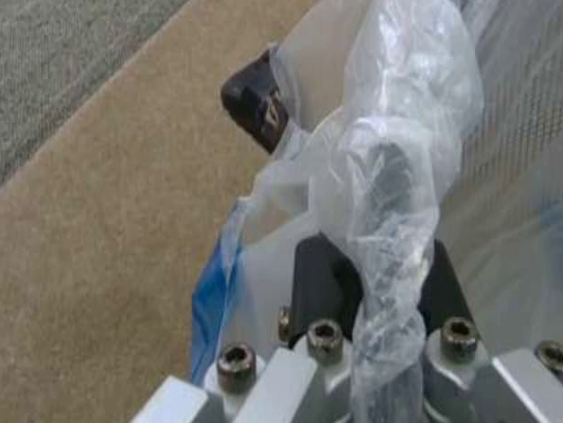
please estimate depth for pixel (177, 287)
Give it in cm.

42.4 cm

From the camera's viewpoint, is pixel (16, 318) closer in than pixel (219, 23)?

yes

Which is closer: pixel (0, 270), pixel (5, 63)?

pixel (0, 270)

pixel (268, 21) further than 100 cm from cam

no

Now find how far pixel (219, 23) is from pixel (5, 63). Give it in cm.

25.0 cm

